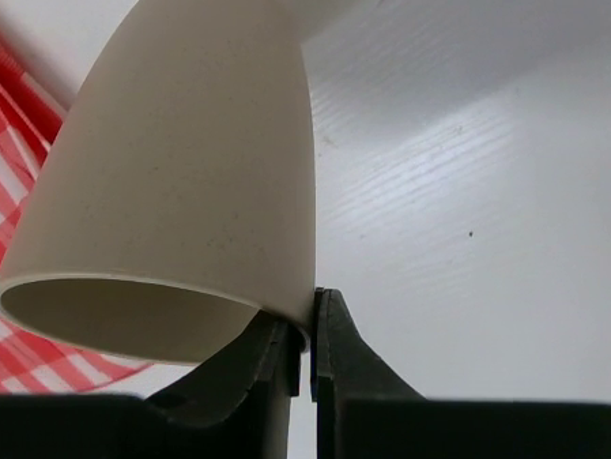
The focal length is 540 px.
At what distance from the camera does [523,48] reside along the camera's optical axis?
0.177 meters

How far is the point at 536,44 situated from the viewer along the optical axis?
0.175 meters

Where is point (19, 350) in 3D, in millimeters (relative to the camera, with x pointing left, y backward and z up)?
(218, -415, -93)

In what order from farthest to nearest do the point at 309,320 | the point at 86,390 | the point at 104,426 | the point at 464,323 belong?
1. the point at 86,390
2. the point at 464,323
3. the point at 309,320
4. the point at 104,426

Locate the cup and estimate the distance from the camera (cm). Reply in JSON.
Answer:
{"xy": [188, 166], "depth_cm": 11.6}

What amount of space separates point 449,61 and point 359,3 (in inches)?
1.48

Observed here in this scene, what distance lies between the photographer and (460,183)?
8.64 inches

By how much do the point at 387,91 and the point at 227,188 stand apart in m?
0.107

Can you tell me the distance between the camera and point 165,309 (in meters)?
0.168

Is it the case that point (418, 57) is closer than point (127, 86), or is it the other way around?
point (127, 86)

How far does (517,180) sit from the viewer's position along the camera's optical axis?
0.211 metres

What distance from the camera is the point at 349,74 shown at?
20.1cm

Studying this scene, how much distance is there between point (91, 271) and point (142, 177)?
0.88 inches

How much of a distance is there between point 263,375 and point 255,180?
0.166ft

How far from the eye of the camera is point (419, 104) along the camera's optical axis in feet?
0.659

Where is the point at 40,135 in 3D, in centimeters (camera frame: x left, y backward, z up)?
(12.3, -25.2, 4.4)

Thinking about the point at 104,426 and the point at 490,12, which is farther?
the point at 490,12

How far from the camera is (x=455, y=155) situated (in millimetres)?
212
